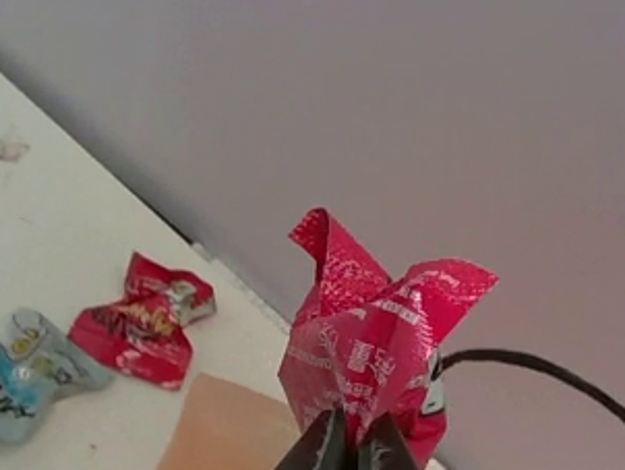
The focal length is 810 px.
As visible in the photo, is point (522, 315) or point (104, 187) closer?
point (522, 315)

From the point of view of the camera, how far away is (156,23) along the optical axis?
1.902 feet

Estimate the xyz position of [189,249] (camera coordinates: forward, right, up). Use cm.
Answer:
(66.1, -9.7, -1.3)

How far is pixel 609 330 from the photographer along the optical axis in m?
0.442

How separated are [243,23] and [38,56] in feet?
0.827

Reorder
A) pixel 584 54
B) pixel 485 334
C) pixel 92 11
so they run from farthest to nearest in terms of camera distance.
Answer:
pixel 92 11 → pixel 485 334 → pixel 584 54

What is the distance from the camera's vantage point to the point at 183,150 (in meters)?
0.631

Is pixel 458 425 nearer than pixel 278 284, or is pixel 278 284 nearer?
pixel 458 425

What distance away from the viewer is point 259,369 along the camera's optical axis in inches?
24.08

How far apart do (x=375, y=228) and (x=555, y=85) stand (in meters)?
0.172

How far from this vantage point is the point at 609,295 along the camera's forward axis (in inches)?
16.96

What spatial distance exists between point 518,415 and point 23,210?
15.83 inches

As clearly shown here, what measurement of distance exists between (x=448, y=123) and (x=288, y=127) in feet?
0.417

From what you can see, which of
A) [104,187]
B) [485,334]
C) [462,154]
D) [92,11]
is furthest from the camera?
[104,187]

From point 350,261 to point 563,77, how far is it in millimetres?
276

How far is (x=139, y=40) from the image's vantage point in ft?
1.972

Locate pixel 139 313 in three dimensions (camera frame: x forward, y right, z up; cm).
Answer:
(59.2, -12.3, -5.7)

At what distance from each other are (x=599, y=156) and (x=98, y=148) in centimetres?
44.5

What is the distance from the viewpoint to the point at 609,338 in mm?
444

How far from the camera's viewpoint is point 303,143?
54.0 centimetres

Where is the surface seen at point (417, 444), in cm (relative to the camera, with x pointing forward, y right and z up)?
(14.3, 1.9, -3.8)

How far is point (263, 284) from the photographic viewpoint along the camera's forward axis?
0.650 metres

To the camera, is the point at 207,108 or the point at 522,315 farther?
the point at 207,108
